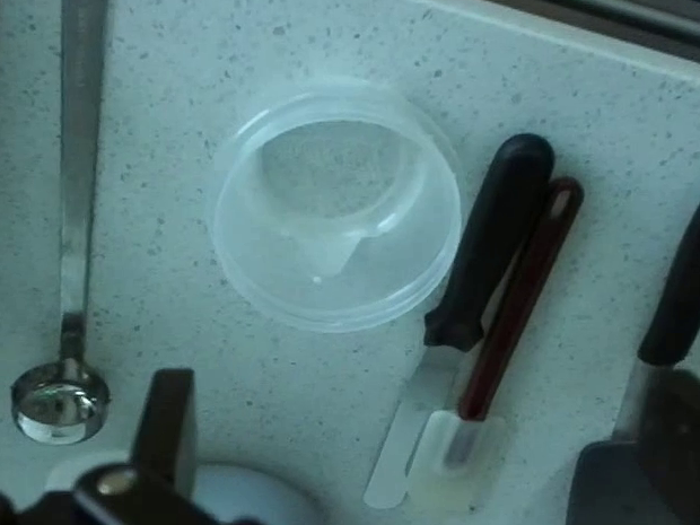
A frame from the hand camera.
Is the gap between the camera and the spot at pixel (120, 414) smaller than 100 cm?

Yes.

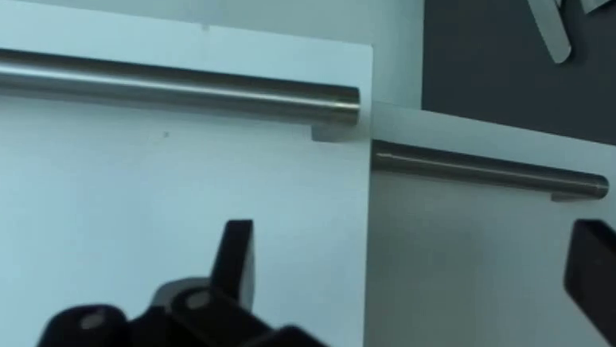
Is the gap between the camera and the spot at pixel (376, 341) smaller than 15 cm?

No.

